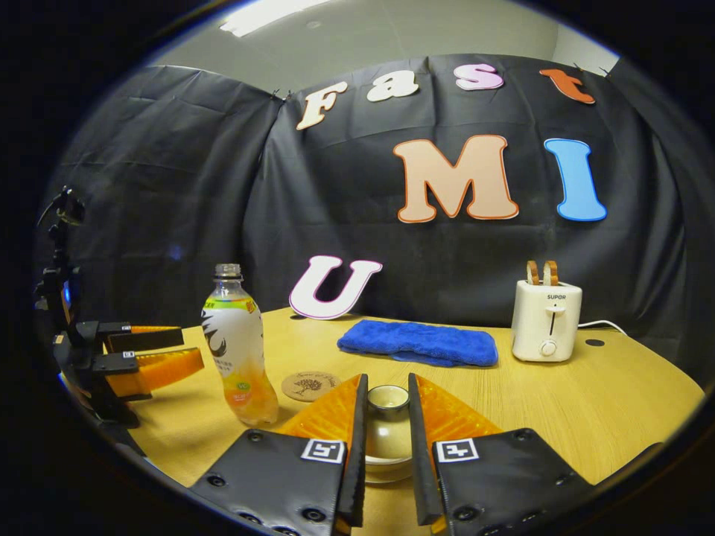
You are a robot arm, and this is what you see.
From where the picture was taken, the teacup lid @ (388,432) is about 0.095 metres away.
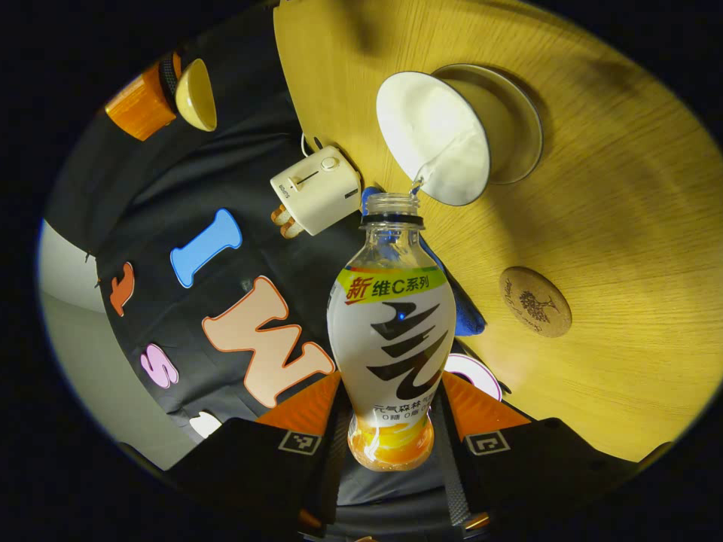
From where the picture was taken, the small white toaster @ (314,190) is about 0.362 metres away.
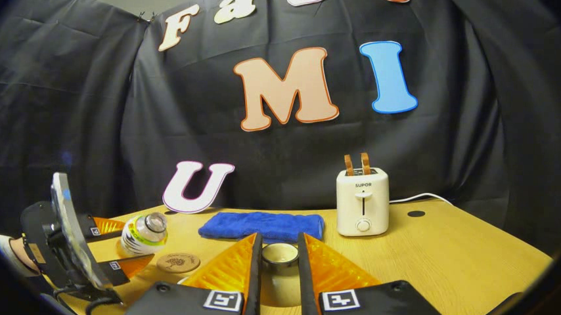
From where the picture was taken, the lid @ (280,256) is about 0.123 metres away.
